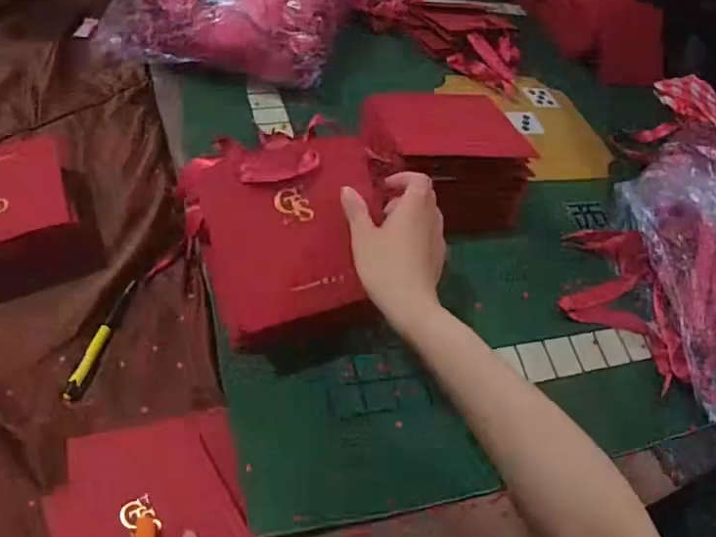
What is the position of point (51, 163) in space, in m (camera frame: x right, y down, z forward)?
(-0.308, -0.117, 0.556)

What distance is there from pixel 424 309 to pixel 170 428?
0.221m

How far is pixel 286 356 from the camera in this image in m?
0.491

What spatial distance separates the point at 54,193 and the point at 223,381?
250 millimetres

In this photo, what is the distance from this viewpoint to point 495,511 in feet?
1.446

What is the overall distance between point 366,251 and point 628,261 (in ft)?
1.077

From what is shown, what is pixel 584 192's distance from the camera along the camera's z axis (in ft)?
2.274

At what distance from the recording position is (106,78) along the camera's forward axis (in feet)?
2.348

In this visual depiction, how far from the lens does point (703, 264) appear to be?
0.545 m

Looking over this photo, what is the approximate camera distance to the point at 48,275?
1.732 feet

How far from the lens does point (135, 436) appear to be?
0.447 meters

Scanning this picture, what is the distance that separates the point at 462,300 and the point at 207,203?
24.9cm

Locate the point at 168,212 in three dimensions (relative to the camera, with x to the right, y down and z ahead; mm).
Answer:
(-191, -60, 592)

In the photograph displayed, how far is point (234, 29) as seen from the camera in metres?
0.672

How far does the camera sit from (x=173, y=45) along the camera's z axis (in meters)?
0.698

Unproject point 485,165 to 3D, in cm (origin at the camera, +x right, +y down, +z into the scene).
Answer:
(14.1, -11.3, 64.2)

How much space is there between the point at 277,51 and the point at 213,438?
459 mm
